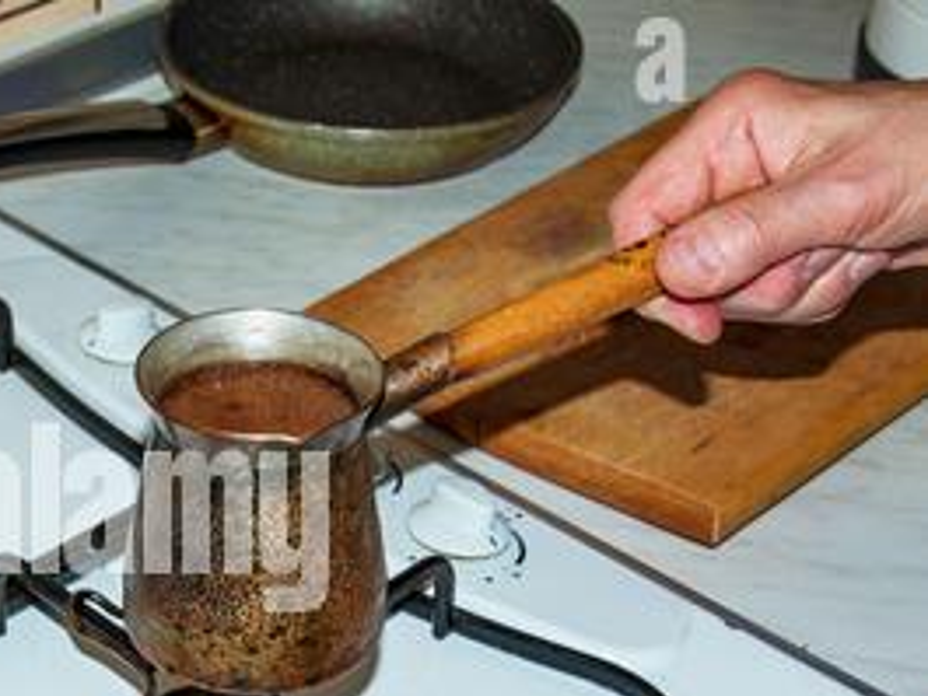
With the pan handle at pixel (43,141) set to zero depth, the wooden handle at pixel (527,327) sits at -0.3 meters.
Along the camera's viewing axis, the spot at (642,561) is 1.2 meters out.
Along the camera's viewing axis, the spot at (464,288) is 1.3 meters out.
